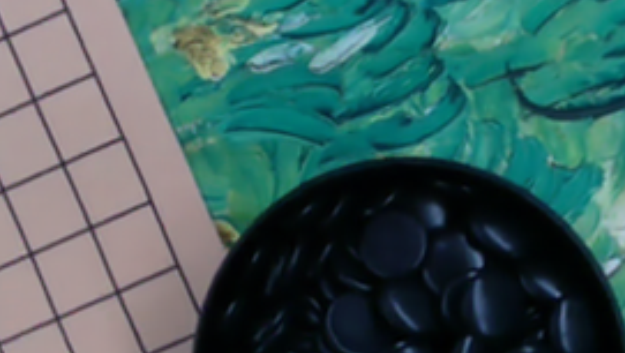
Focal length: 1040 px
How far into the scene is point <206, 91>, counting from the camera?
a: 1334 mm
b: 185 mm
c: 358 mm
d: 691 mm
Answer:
c
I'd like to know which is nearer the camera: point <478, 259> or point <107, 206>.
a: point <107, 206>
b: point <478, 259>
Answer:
b
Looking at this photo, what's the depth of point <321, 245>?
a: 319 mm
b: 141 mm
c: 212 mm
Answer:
a
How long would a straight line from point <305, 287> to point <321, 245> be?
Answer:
14 mm
